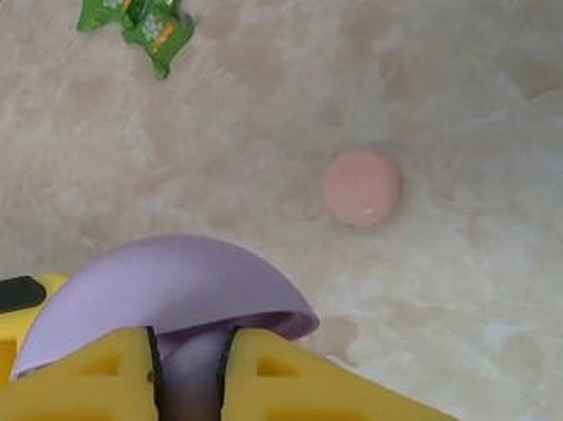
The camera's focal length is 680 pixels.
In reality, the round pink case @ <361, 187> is 4.9 centimeters wide.
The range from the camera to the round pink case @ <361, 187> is 41.1 centimeters.
